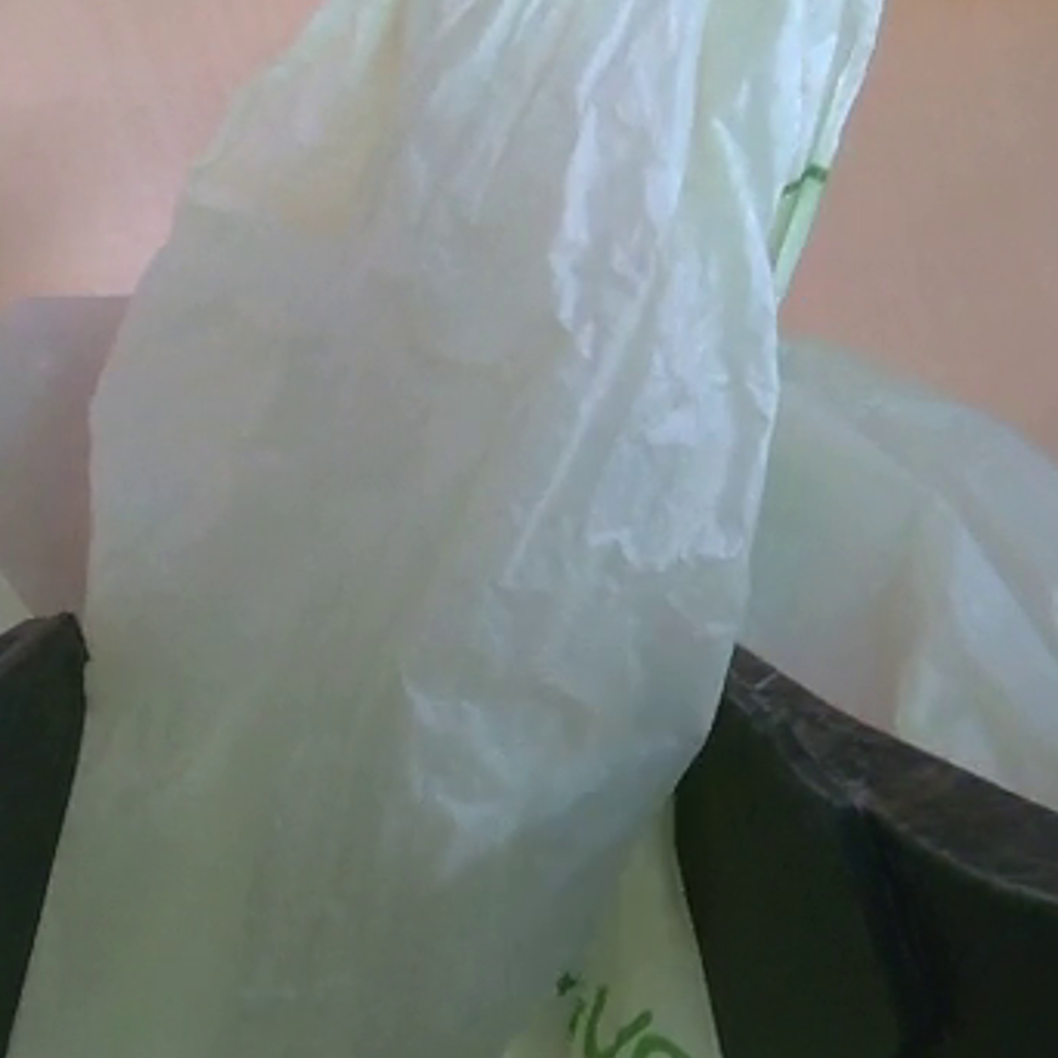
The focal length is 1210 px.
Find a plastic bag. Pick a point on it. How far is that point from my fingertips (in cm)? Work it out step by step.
Where the fingertips would meet: at (366, 644), depth ≈ 14.9 cm
Plastic bag: at (437, 403), depth ≈ 11.5 cm
Ahead = object depth − fingertip depth = 11.5 − 14.9 = -3.4 cm
Right of the fingertips ≈ 0.8 cm
Down from the fingertips ≈ -2.7 cm
Total distance = √(ahead² + right² + down²) = √((-3.4)² + 0.8² + (-2.7)²) = 4.4 cm
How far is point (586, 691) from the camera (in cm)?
11.4
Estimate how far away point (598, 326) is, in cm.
11.1
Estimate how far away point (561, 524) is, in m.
0.11
